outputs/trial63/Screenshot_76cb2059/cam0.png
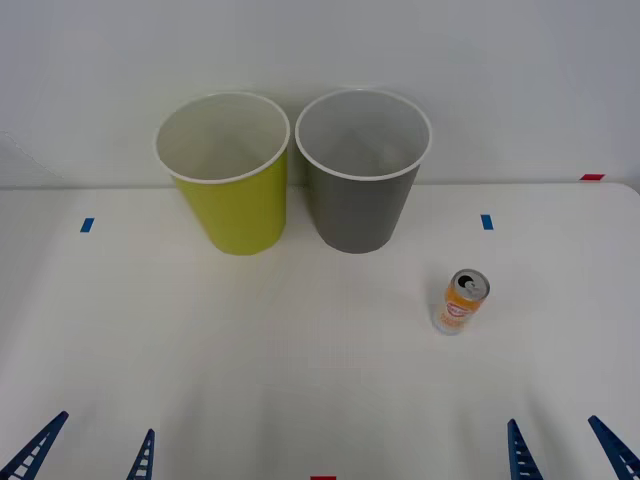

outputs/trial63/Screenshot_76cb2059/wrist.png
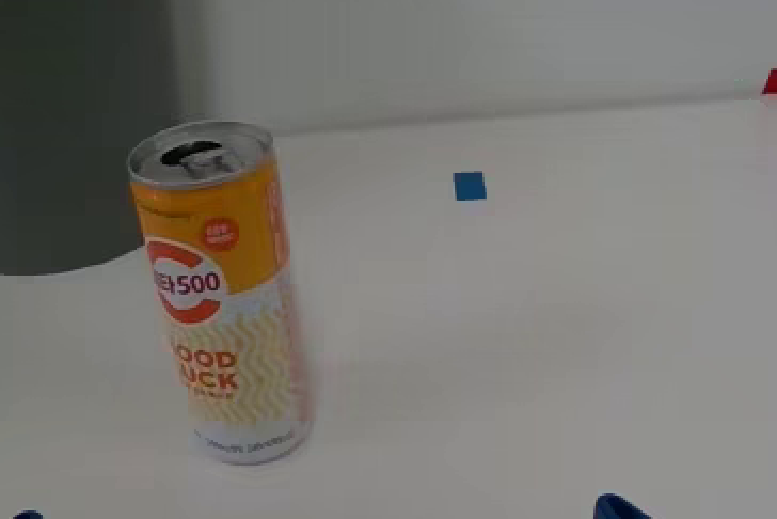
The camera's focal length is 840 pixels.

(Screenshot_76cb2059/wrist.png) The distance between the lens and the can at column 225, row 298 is 297 mm.
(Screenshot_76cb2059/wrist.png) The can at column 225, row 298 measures 48 mm across.
